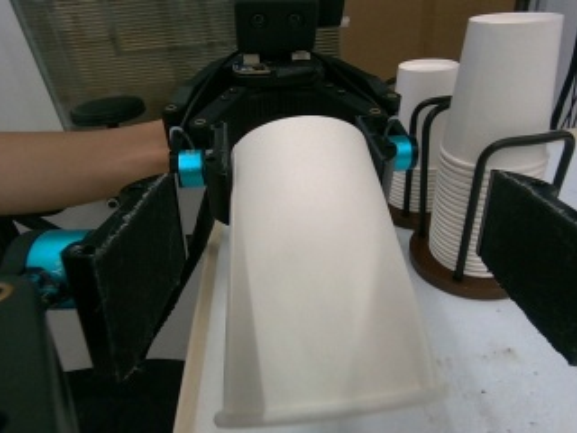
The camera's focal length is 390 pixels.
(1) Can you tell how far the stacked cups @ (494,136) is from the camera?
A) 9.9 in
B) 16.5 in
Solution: A
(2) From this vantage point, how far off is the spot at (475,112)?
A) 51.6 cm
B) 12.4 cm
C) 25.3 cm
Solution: C
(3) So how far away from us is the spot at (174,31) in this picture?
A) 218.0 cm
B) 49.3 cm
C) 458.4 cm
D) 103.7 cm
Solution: A
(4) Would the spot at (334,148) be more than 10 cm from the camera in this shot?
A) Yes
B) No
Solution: A
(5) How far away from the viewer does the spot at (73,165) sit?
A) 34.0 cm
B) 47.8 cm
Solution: A
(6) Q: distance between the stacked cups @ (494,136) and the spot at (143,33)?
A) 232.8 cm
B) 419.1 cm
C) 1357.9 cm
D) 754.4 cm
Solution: A
